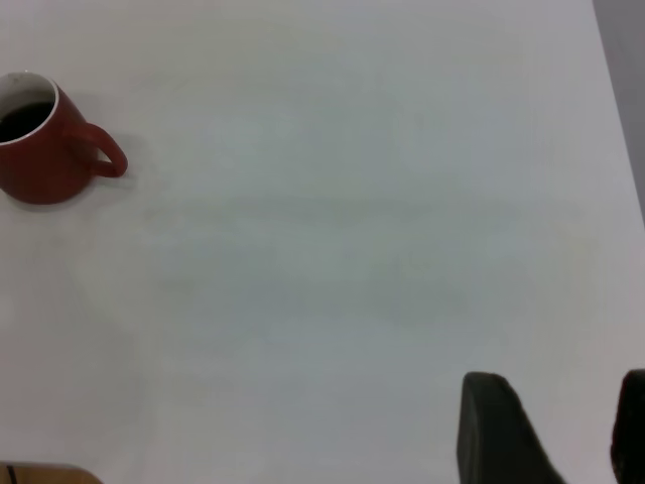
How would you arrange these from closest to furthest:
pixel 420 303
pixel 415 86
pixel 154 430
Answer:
pixel 154 430 < pixel 420 303 < pixel 415 86

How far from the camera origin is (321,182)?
0.571 metres

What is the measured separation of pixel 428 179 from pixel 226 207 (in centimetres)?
18.9

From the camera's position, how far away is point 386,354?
0.493 meters

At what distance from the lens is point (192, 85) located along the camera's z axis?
24.72 inches

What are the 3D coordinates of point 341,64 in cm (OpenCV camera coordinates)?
(2.5, -19.0, 63.7)

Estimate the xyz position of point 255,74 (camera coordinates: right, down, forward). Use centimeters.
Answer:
(-6.3, -17.9, 63.4)

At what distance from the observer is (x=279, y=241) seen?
543 millimetres

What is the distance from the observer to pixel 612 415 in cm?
46.7

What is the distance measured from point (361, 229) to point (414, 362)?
12.8cm

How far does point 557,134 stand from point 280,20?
1.025 feet

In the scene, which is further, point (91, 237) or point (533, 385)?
point (91, 237)

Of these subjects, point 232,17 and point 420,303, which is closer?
point 420,303

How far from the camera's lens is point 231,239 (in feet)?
1.787

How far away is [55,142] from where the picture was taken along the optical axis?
50.7 centimetres

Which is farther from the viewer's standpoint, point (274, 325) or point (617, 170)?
point (617, 170)

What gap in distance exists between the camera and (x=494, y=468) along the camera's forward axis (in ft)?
0.296

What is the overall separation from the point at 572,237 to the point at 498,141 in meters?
0.116

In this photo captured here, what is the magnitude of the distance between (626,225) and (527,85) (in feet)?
0.568

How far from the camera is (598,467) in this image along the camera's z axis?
1.476 ft

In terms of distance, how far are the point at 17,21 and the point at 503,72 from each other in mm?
523

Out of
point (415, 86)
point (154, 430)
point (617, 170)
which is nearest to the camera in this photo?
point (154, 430)

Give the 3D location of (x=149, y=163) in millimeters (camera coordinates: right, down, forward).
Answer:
(-159, -79, 584)
